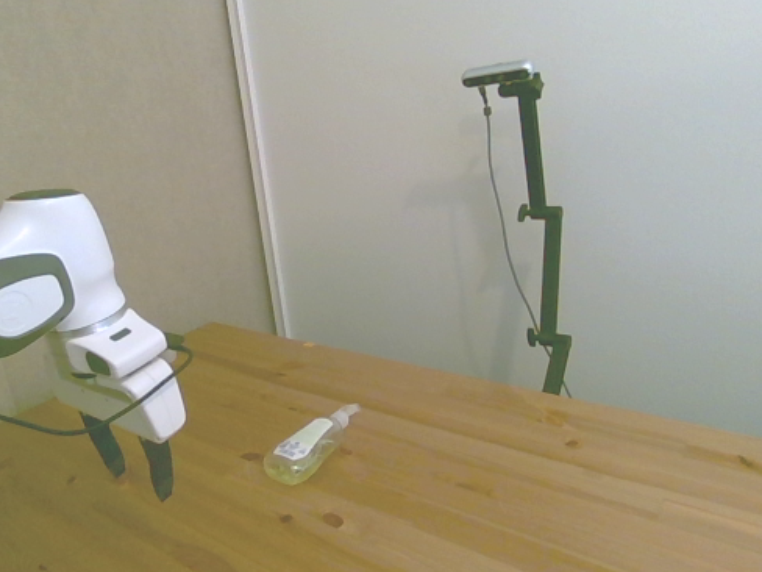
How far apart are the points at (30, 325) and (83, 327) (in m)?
0.070
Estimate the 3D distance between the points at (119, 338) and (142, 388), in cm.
5.5
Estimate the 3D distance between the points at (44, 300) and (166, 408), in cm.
15.7
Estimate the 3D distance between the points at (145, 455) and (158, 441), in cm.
2.2
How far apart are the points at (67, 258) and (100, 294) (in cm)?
5.1
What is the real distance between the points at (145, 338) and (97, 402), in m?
0.113
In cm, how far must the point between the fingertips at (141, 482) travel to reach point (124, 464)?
4.1
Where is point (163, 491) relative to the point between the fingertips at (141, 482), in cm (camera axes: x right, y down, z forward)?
3.3, -0.3, -3.7
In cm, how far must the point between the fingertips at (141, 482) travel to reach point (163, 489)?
5.0
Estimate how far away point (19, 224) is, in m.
0.562
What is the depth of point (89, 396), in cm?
67.2
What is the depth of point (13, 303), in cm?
52.9
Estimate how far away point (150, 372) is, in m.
0.605
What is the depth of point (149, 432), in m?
0.617
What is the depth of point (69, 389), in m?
0.699
